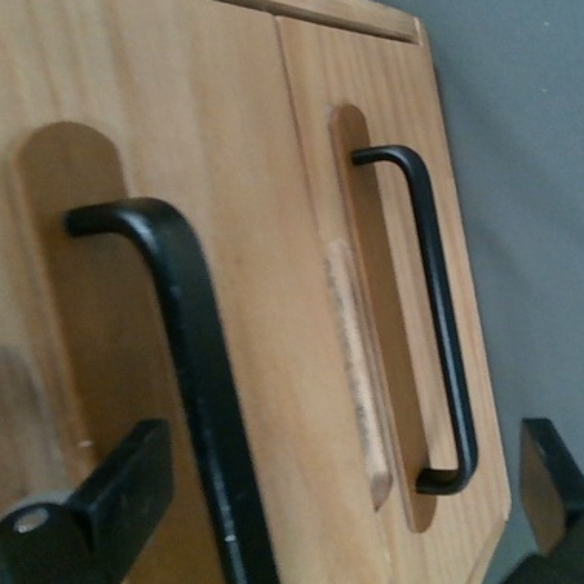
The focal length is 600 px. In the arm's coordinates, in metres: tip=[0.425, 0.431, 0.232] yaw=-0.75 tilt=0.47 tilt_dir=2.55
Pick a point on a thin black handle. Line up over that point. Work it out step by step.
Thin black handle: at (433, 479)
Going straight down, the gripper lands at: (543, 235)
Offset right in the image ≈ -0.022 m
Offset up in the image ≈ -0.097 m
Image right, in the arm's axes = (cos(yaw), sin(yaw)) = (cos(-0.75), sin(-0.75)) = (0.732, -0.682)
Image up, in the arm's axes = (-sin(yaw), cos(yaw)) = (0.682, 0.732)
Move = offset right * image right + offset up * image up = -0.022 * (0.732, -0.682) + (-0.097) * (0.682, 0.732) = (-0.082, -0.056) m
Goal = tip + move = (0.425, 0.431) + (-0.082, -0.056) = (0.343, 0.375) m
Distance to move = sqrt((-0.082)^2 + (-0.056)^2) = 0.099 m
Lined up before moving (within 0.02 m)? 0.099 >= 0.02, so no
